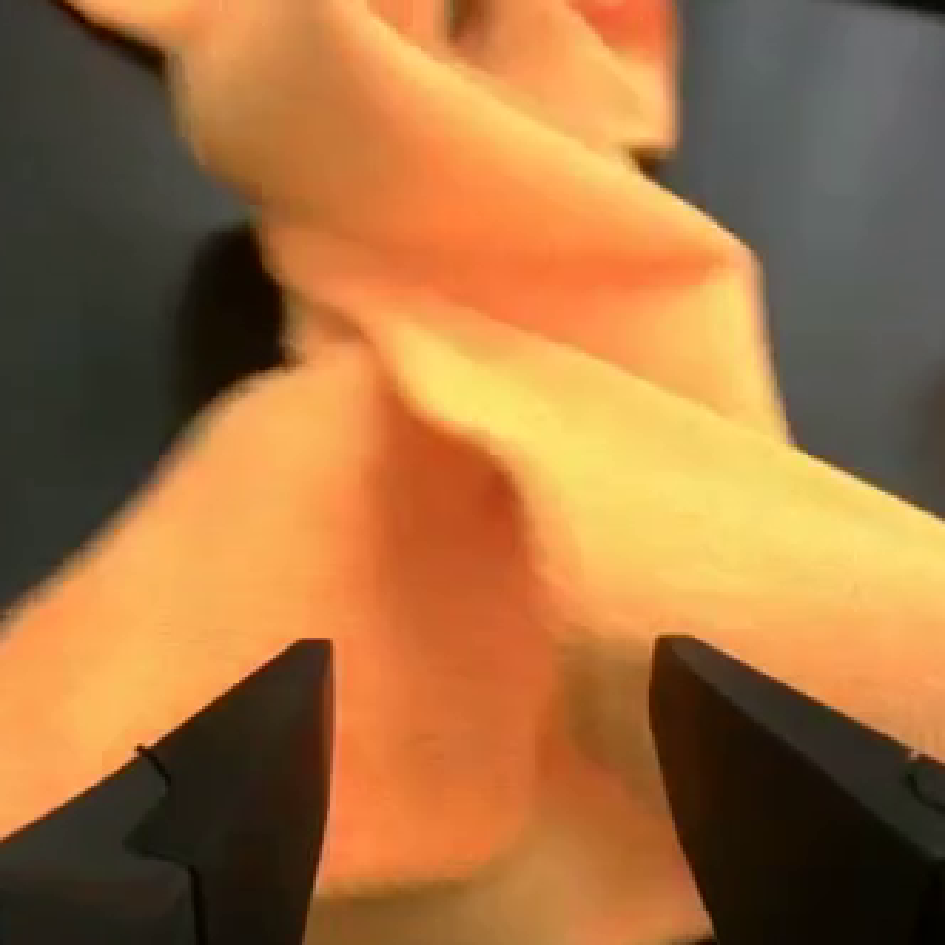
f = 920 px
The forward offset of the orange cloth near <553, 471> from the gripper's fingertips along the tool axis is 3.8 cm.
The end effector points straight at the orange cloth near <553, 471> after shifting 1.2 cm to the right and 1.3 cm up.
